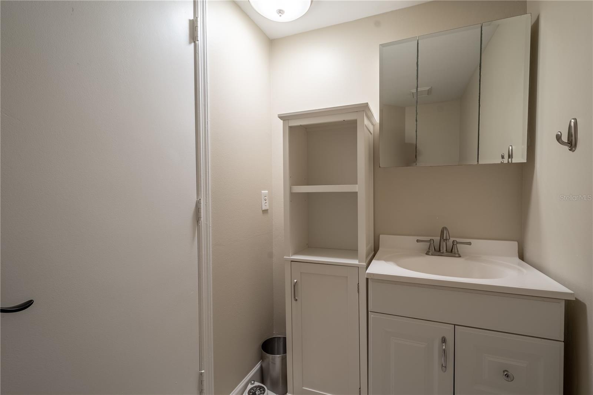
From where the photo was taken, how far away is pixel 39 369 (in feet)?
2.43

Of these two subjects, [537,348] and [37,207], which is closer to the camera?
[37,207]

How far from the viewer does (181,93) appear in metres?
1.19

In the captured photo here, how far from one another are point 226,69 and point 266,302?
142 cm

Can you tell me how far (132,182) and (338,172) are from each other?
1137mm

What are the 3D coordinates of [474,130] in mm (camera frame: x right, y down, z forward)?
(909, -342, 1442)

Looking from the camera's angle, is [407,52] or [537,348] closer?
[537,348]

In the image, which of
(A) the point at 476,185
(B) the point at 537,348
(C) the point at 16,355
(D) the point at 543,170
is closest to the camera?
(C) the point at 16,355

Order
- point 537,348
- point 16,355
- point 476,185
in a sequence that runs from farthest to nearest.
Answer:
1. point 476,185
2. point 537,348
3. point 16,355

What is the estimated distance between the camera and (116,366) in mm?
928

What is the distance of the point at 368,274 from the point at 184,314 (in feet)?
2.69

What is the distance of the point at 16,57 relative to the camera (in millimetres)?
691

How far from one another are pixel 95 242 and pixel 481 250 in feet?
5.67

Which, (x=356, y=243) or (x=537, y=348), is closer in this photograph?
(x=537, y=348)

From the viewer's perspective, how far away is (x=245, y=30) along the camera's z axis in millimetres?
1646

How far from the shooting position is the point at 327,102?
180 cm

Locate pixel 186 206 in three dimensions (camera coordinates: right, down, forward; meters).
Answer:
(-0.47, 0.04, 1.22)

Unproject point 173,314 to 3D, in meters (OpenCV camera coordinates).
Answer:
(-0.50, 0.47, 1.14)

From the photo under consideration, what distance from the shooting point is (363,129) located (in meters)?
1.35

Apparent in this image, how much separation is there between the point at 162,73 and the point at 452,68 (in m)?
1.40

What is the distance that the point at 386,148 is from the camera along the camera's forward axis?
5.21 ft

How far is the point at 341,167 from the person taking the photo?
174 centimetres

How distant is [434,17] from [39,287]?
2.08 meters
